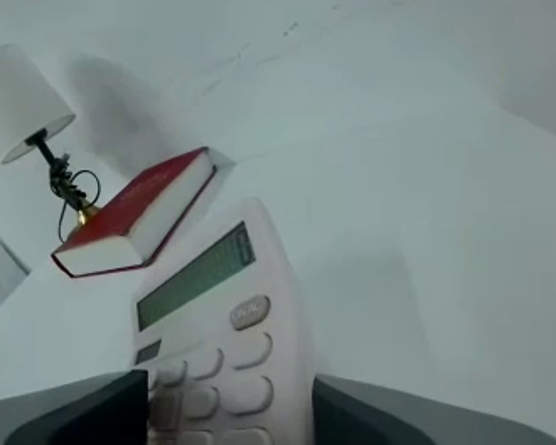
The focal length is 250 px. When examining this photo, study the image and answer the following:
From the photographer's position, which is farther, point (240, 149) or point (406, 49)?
point (240, 149)

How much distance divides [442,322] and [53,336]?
38.8 centimetres

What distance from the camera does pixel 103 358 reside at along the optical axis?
0.593ft

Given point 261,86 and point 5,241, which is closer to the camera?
point 261,86

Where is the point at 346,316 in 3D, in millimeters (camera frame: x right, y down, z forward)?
(49, 64, 171)

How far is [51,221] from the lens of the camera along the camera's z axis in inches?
23.54

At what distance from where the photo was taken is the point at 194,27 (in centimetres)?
33.4

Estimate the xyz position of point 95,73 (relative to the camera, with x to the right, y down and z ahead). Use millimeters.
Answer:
(-328, -293, 369)

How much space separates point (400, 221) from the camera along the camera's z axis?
22.5cm

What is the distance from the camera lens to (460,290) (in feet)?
0.521

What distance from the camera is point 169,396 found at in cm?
7.6

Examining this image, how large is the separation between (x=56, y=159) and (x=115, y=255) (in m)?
0.274

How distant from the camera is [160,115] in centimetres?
41.8

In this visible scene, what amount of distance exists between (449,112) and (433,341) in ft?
1.224

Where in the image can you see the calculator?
(216, 407)

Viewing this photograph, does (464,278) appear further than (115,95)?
No

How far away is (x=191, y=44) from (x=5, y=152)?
1.124 ft

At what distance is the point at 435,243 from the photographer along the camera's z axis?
195 millimetres
